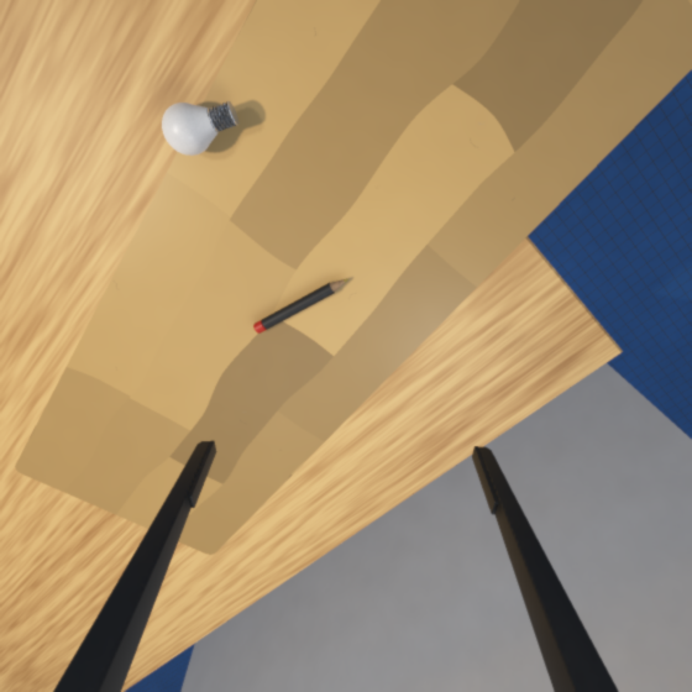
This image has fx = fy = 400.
> The bulb at [195, 125] or the pen at [298, 305], which one's closer?
the bulb
> Please give distance of the bulb at [195, 125] from the pen at [298, 305]. (Unit: centimeters) Round it. Say it as you would aloud.
thirteen centimetres
> How far back from the lens is pixel [430, 691] in centimeters? Round it. Say it as you would aloud.
fifty-seven centimetres
> If I'm looking through this camera, how far away is pixel [664, 156] in centimeters? Round it. Say it as you would aloud.
one hundred eight centimetres
> Give me the range from the camera to pixel [397, 408]. (Unit: centimeters) Round it. Say it as you would aloud.
thirty-seven centimetres
> Is pixel [319, 410] or is pixel [143, 257] the farther one from the camera?
pixel [319, 410]
